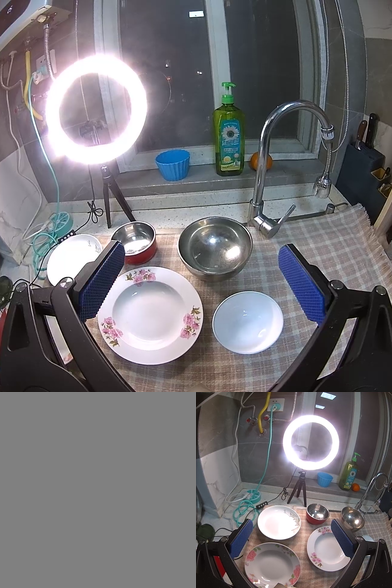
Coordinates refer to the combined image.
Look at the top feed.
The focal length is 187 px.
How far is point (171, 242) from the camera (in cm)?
44.6
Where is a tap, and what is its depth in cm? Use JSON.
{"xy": [260, 186], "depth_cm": 40.1}
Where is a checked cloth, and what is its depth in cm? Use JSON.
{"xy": [335, 241], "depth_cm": 37.8}
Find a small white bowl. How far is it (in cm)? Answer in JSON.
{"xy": [247, 321], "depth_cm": 25.8}
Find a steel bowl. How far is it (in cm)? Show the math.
Position in the image: (214, 247)
Opposite edges: (177, 249), (252, 249)
Size in pixels = 252 − 177 = 75 px
Actual size ≈ 14.1 cm
Distance from the camera = focal length × actual size / size in pixels = 187 × 14.1 / 75 = 35.2 cm
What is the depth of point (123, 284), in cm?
31.7
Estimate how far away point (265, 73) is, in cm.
51.7
